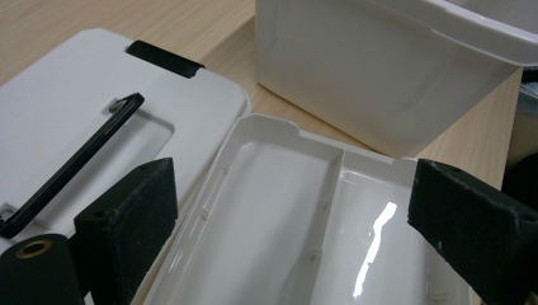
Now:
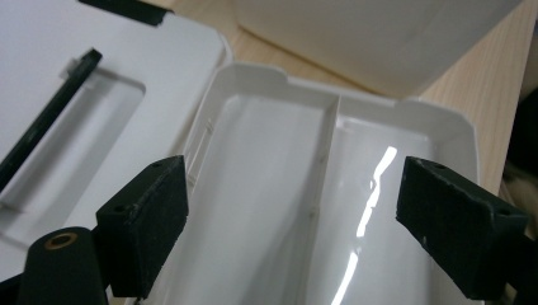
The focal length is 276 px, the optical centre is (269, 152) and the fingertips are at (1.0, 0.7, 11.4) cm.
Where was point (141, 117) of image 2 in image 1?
[167, 154]
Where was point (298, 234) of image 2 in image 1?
[300, 275]
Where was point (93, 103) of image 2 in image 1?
[127, 138]
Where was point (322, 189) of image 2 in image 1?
[325, 234]
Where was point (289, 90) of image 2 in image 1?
[299, 142]
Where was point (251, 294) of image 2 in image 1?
out of view
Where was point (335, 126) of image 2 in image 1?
[339, 177]
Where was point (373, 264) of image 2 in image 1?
out of view
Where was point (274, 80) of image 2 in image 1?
[287, 132]
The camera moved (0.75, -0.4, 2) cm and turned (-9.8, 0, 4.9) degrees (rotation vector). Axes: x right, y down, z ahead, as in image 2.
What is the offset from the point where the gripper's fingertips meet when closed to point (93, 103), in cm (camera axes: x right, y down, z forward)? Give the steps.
Match in image 1: (127, 138)
Lens distortion: small
Without the rotation = (127, 138) rotated by (9.8, 0, -4.9) degrees = (121, 102)
Disparity in x = 121 - 93 = 28 px
Pixels from centre = 121 - 269 = -148 px
Depth = (focal length * move right - pixels from centre * move ahead) / disparity = (276 * 0.75 - (-148) * 2) / 28 = (207 - (-296)) / 28 = 503 / 28 = 18.0 cm
Right of the camera = (x - centre x) * depth / focal length = (93 - 269) * 18.0 / 276 = -11.5 cm
Down from the camera = (y - centre y) * depth / focal length = (103 - 152) * 18.0 / 276 = -3.2 cm
Offset = (right, down, depth) - fingertips = (-11.5, -3.2, 18.0) - (1.0, 0.7, 11.4) = (-12.5, -3.9, 6.6) cm
Would the fingertips close on that exact spot? no
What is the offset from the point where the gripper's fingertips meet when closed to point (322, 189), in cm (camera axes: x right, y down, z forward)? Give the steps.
Match in image 1: (325, 234)
Lens distortion: small
Without the rotation = (325, 234) rotated by (9.8, 0, -4.9) degrees = (328, 180)
Disparity in y = 180 - 189 = -9 px, too small to triangulate
Depth ~ 18.0 cm
Right of the camera = (x - centre x) * depth / focal length = (322 - 269) * 18.0 / 276 = 3.5 cm
Down from the camera = (y - centre y) * depth / focal length = (189 - 152) * 18.0 / 276 = 2.4 cm
Offset = (right, down, depth) - fingertips = (3.5, 2.4, 18.0) - (1.0, 0.7, 11.4) = (2.5, 1.7, 6.6) cm
Would the fingertips close on that exact spot? no
